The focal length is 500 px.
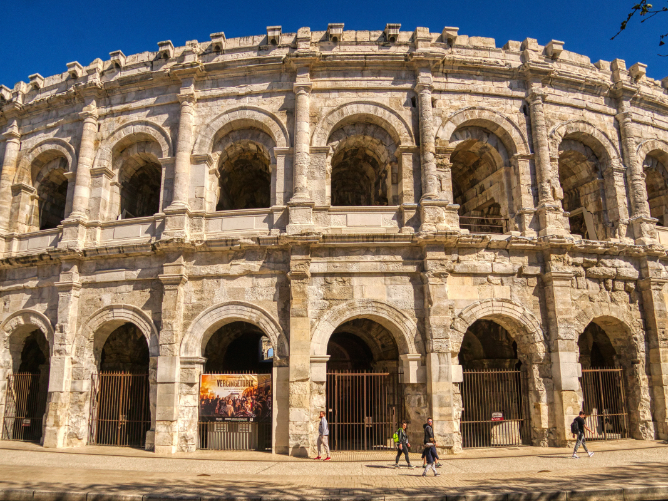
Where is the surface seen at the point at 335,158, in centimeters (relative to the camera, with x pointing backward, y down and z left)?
(-1564, -288, -4)

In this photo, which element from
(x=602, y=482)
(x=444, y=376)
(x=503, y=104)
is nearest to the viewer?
(x=602, y=482)

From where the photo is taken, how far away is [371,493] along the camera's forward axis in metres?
7.29

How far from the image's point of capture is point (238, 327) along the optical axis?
1499cm

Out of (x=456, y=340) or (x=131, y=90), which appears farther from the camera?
(x=131, y=90)

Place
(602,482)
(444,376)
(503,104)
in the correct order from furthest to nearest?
(503,104), (444,376), (602,482)

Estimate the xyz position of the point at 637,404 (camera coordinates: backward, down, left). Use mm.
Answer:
(-12587, 3950, -7775)

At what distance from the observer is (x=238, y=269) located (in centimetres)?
1211

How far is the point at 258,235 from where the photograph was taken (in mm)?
12148

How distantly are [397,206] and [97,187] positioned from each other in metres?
8.18

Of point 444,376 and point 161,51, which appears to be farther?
point 161,51

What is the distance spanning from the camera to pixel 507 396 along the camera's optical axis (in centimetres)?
1446

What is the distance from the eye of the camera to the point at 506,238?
12.3 metres

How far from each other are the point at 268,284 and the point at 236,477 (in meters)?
4.59

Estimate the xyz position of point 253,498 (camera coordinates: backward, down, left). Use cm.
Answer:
(-703, 348, 112)

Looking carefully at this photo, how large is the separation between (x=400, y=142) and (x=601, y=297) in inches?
259

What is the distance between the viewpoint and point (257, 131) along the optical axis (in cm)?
1361

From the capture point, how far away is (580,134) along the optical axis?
13.9 meters

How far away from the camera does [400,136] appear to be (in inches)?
503

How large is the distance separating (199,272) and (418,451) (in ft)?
21.7

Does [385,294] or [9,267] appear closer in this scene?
[385,294]

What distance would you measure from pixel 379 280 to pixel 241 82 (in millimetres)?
6549

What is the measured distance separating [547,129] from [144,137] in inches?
435
